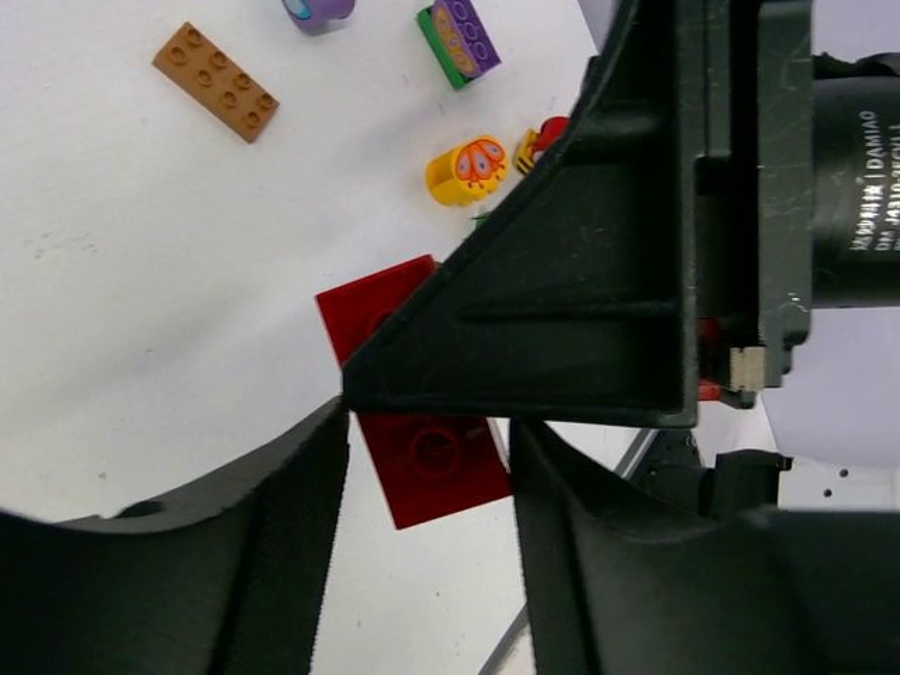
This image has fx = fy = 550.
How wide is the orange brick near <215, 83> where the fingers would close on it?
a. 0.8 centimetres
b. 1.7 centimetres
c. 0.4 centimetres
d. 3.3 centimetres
d.
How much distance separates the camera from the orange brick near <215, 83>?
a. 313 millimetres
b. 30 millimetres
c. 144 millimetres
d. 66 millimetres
a.
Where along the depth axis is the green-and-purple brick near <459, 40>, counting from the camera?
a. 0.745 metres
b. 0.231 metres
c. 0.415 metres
c.
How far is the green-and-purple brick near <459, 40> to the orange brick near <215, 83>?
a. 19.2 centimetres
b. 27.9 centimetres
a.
